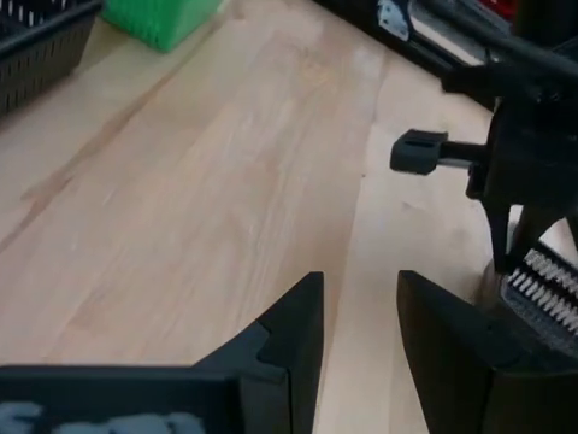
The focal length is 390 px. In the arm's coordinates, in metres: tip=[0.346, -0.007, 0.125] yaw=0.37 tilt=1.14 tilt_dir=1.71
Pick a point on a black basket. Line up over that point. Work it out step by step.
Black basket: at (9, 41)
Going straight down, the gripper lands at: (229, 410)
Offset right in the picture ≈ -0.160 m
Offset up in the picture ≈ 0.149 m
Picture right, in the arm's axes = (cos(yaw), sin(yaw)) = (cos(0.37), sin(0.37)) = (0.932, 0.362)
Picture up, in the arm's axes = (-sin(yaw), cos(yaw)) = (-0.362, 0.932)
Move = offset right × picture right + offset up × picture up = -0.160 × (0.932, 0.362) + 0.149 × (-0.362, 0.932) = (-0.203, 0.081) m
New position = tip + move = (0.346, -0.007) + (-0.203, 0.081) = (0.143, 0.074) m
Distance to move = √((-0.203)² + 0.081²) = 0.219 m
Lined up already (within 0.02 m)? 0.219 ≥ 0.02, so no
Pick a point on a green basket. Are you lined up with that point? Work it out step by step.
Green basket: at (158, 19)
Going straight down, the gripper lands at: (229, 410)
Offset right in the picture ≈ -0.113 m
Offset up in the picture ≈ 0.266 m
Picture right, in the arm's axes = (cos(yaw), sin(yaw)) = (cos(0.37), sin(0.37)) = (0.932, 0.362)
Picture up, in the arm's axes = (-sin(yaw), cos(yaw)) = (-0.362, 0.932)
Move = offset right × picture right + offset up × picture up = -0.113 × (0.932, 0.362) + 0.266 × (-0.362, 0.932) = (-0.202, 0.207) m
New position = tip + move = (0.346, -0.007) + (-0.202, 0.207) = (0.144, 0.200) m
Distance to move = √((-0.202)² + 0.207²) = 0.289 m
Lined up (within 0.02 m)? 0.289 ≥ 0.02, so no
